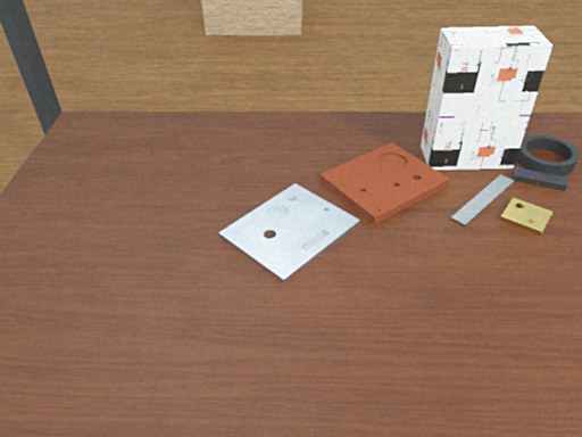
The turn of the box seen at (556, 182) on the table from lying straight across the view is 22°.
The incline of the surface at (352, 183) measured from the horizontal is 0°.
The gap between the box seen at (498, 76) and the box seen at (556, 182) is 1.3 cm.
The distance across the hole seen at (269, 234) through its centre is 2.1 cm.
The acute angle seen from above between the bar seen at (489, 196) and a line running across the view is 45°.
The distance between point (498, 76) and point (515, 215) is 21.5 cm.
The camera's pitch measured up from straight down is 49°.
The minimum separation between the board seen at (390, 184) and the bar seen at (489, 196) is 5.0 cm.
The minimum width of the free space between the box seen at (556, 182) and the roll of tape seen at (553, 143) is 0.8 cm.
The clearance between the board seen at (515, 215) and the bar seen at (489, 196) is 2.2 cm.
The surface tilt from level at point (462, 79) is 90°.
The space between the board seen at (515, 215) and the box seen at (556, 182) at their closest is 6.0 cm.
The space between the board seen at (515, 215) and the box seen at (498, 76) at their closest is 9.3 cm.
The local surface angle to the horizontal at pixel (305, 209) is 0°.
